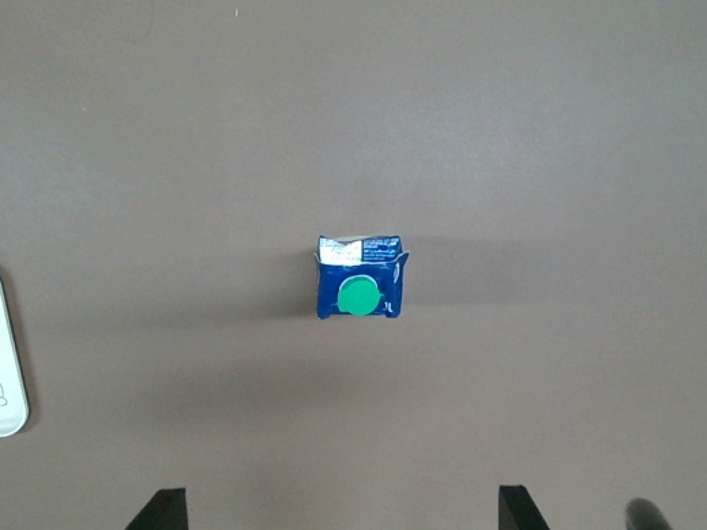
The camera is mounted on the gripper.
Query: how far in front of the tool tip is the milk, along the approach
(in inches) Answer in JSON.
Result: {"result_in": 10.4}
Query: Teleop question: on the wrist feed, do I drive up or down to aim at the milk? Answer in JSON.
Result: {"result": "up"}
